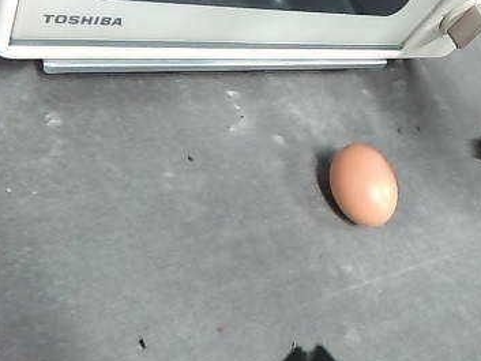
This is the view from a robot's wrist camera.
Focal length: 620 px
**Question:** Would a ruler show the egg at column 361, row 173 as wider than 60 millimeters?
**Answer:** nope

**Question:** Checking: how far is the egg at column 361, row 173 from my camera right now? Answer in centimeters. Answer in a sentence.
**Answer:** The distance between the lens and the egg at column 361, row 173 is 41 centimeters.

